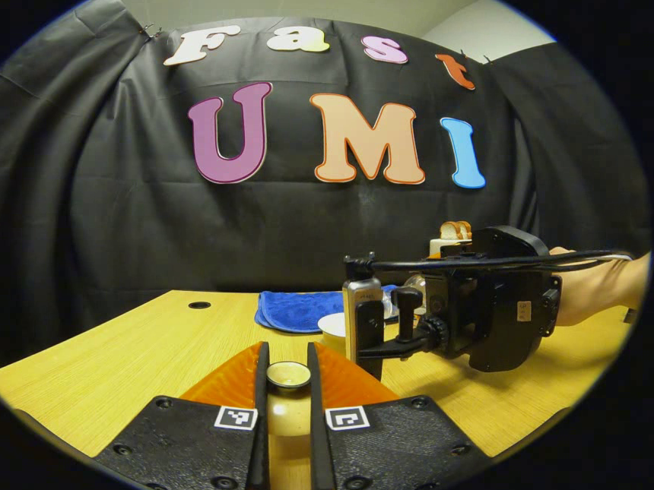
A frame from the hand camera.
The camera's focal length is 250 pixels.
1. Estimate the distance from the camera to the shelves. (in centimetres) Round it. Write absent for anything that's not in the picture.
absent
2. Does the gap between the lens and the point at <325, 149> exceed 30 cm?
yep
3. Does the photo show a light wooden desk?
yep
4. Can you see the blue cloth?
yep
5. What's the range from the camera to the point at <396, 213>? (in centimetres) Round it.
67
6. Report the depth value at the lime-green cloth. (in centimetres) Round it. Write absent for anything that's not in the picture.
absent
